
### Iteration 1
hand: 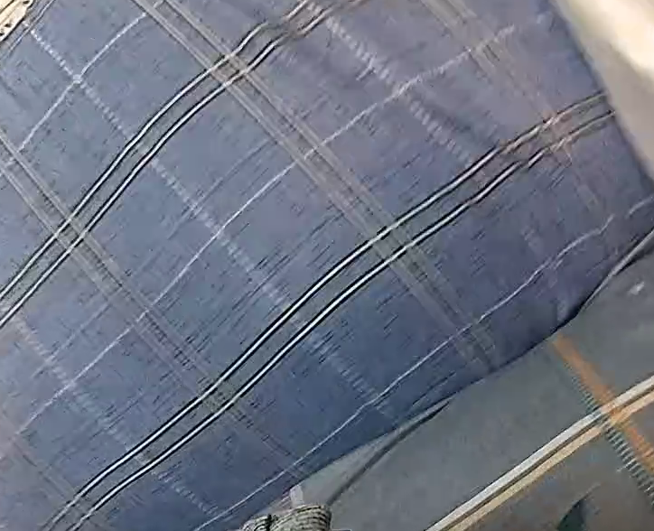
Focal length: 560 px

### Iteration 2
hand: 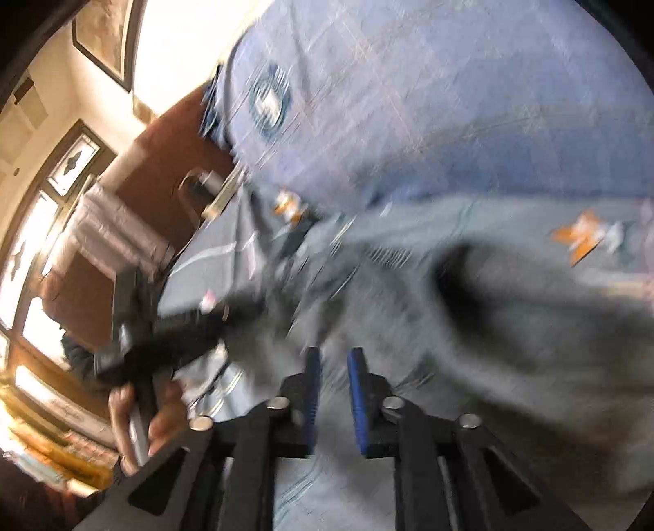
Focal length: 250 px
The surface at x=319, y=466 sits 0.198 m from the camera.
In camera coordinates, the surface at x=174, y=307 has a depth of 0.500 m.
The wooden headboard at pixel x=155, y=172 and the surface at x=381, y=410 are 0.799 m apart.
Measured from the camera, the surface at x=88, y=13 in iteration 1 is 0.375 m away.

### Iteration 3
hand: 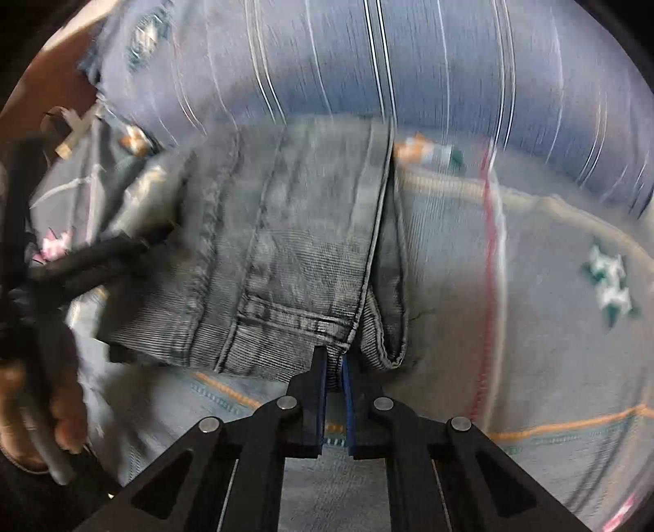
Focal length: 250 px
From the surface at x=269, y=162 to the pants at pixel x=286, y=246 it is 0.070 m.

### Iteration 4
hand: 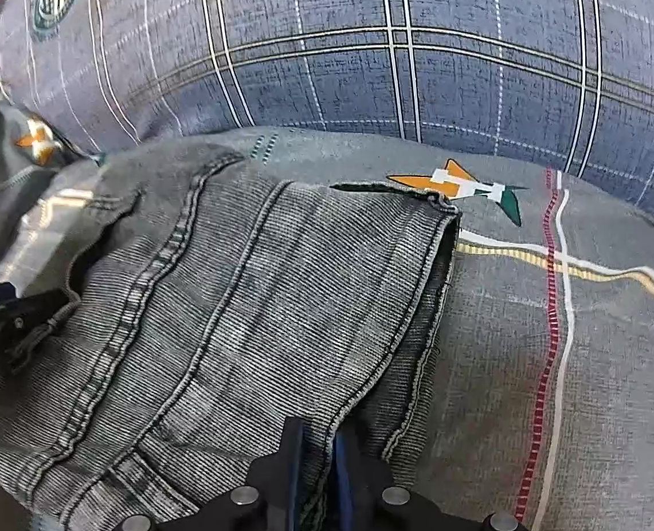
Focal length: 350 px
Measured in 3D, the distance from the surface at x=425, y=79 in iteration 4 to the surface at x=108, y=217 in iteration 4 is 0.251 m.
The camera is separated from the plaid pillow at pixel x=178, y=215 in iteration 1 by 0.380 m.
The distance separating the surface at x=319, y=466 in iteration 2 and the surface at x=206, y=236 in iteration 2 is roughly 0.566 m.
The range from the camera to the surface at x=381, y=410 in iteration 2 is 0.075 m.
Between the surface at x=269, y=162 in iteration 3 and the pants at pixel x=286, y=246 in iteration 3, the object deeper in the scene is the surface at x=269, y=162 in iteration 3.
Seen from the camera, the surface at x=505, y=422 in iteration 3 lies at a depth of 0.109 m.
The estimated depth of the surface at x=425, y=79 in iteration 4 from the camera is 0.257 m.
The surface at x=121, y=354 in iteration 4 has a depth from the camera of 0.117 m.
